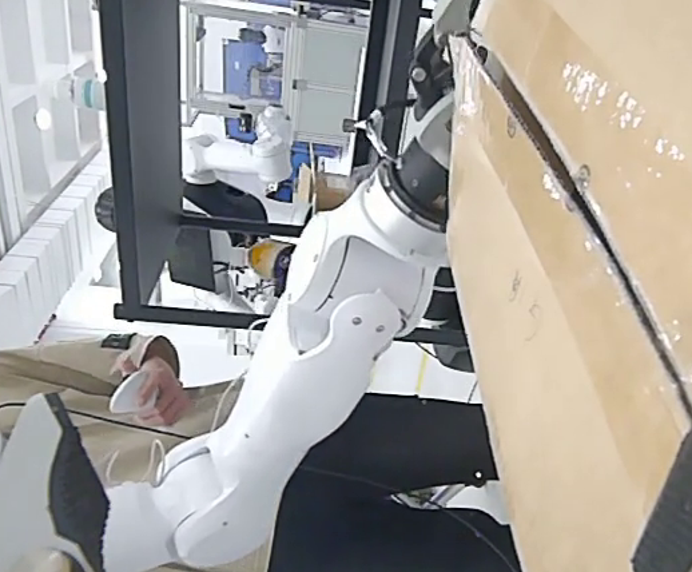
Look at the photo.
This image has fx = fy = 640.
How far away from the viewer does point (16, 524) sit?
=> 91 mm
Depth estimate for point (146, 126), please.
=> 875 mm
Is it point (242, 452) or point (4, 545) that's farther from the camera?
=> point (242, 452)
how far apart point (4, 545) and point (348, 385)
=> 415 mm
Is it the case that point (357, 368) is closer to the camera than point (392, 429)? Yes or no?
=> yes
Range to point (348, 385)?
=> 499 mm
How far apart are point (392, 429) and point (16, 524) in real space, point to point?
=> 929 mm
